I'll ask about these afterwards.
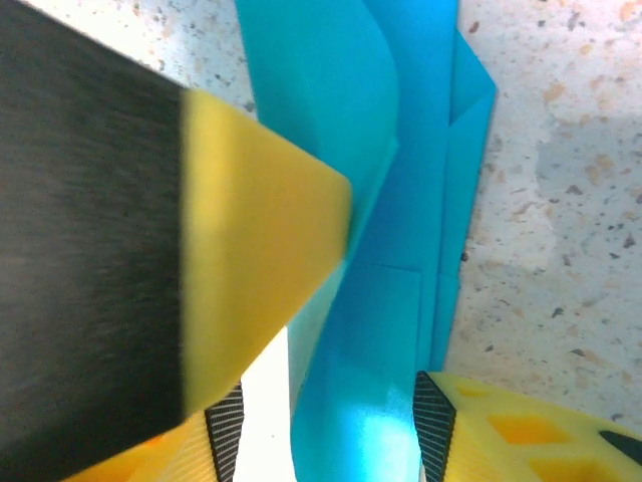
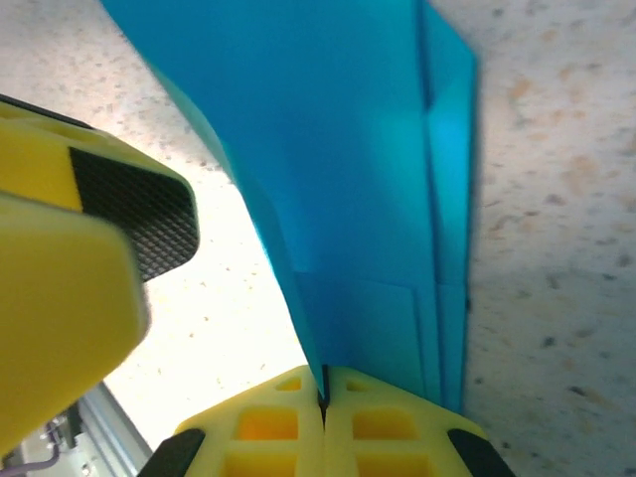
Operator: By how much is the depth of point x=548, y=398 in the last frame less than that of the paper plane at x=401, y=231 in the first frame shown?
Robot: 0.9 inches.
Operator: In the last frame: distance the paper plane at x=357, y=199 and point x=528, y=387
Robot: 2.0 inches.
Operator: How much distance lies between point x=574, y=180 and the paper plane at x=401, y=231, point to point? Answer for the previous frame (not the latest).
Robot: 1.4 inches.
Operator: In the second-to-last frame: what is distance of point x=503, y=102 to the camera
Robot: 3.2 inches.
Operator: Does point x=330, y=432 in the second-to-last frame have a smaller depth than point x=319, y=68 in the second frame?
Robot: No.
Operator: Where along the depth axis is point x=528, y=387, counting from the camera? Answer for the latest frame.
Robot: 2.9 inches.
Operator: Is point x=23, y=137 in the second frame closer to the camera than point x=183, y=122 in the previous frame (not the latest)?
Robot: No.
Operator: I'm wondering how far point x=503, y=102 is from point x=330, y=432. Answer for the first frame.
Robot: 3.8 inches.
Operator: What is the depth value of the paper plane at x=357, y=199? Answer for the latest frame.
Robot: 3.5 inches.
